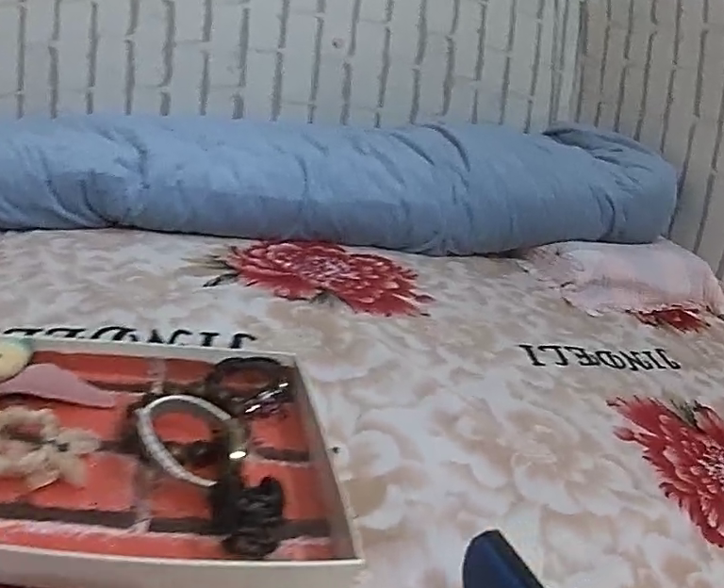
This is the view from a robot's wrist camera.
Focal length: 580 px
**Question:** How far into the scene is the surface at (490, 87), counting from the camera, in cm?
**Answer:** I'd say 137.8cm.

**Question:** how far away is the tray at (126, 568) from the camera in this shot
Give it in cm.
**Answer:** Its depth is about 25.0cm.

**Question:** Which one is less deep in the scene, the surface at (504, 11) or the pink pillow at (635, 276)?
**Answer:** The pink pillow at (635, 276) is nearer the lens.

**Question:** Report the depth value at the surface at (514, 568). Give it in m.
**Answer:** That's 0.096m.

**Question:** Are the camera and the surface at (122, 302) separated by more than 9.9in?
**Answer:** Yes

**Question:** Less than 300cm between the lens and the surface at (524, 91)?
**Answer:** Yes

